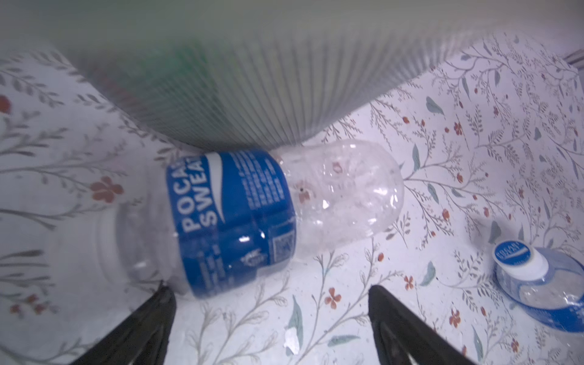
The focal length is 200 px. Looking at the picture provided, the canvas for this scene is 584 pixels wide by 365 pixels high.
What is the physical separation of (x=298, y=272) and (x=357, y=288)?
0.172ft

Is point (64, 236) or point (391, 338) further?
point (64, 236)

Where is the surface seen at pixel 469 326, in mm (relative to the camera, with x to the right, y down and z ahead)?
(180, 127, 191)

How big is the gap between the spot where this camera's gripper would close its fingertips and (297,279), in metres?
0.051

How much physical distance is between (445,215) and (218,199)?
0.750 feet

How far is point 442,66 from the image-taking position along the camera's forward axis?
243 millimetres

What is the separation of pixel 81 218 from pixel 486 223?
1.161 feet

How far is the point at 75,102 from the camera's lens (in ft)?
0.377

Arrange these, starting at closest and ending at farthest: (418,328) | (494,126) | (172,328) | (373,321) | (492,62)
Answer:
(418,328)
(373,321)
(172,328)
(494,126)
(492,62)

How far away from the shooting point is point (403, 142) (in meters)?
0.200

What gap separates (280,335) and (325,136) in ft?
0.457

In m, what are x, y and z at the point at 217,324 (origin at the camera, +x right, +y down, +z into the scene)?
(-0.036, 0.080, 0.122)

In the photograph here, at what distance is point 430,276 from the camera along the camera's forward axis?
0.605 feet

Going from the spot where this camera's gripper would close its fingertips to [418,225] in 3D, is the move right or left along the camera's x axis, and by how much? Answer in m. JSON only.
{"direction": "right", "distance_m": 0.131}

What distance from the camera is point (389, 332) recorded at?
0.081 metres

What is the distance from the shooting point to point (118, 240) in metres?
0.112

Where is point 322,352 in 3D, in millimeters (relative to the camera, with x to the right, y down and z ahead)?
(31, 111, 140)

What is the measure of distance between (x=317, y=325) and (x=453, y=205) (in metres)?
0.181

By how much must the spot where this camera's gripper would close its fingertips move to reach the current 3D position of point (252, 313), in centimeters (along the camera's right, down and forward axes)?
(-1.6, 2.8, 3.4)

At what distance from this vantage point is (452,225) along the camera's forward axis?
0.670 ft

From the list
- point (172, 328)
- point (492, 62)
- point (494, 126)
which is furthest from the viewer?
point (492, 62)

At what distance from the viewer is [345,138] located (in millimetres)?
176

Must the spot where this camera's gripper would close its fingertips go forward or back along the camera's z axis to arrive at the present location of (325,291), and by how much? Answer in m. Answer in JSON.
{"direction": "forward", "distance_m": 0.053}

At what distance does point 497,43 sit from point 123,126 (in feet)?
1.560

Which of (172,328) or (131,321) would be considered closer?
(131,321)

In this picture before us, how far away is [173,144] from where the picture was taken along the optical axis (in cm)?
12.8

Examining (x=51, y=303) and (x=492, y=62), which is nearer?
(x=51, y=303)
